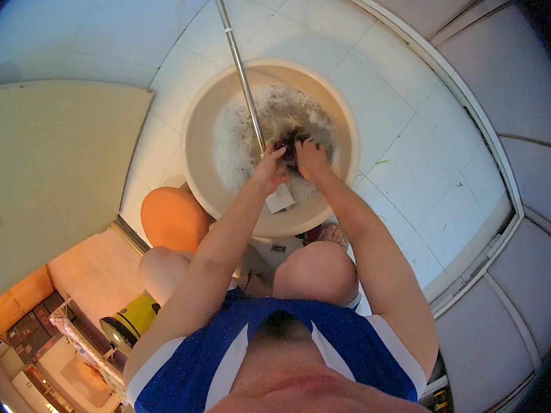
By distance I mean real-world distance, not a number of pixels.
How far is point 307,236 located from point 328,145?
1.075 ft

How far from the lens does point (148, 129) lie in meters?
0.762

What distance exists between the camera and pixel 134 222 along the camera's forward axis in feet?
3.241

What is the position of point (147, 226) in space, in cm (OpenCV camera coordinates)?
(-47.0, 7.4, 67.7)

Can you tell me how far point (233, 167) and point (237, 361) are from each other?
598mm

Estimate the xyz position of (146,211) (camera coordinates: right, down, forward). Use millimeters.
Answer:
(-474, 20, 673)

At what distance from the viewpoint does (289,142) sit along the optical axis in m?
0.635

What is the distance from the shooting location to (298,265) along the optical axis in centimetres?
34.6

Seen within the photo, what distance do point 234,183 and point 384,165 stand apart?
0.518m

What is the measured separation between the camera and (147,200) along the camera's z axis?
0.670 meters

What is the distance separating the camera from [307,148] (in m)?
0.594

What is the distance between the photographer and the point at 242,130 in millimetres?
641

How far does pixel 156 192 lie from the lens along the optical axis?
25.91 inches

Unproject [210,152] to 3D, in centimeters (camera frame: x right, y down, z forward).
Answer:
(-22.8, -19.0, 70.4)

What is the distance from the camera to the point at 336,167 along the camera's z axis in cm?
60.5
